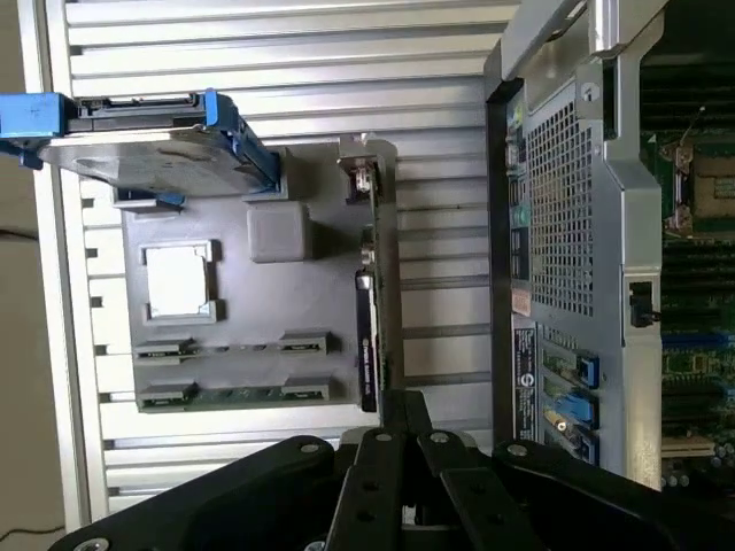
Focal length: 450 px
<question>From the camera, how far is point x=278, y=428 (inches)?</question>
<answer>15 in</answer>
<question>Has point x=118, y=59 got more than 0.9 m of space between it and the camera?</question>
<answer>No</answer>
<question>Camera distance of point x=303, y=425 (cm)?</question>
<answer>37 cm</answer>
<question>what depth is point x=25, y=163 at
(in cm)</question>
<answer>23 cm</answer>
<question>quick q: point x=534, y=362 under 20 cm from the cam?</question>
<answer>No</answer>
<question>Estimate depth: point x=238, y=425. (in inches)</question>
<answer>15 in</answer>
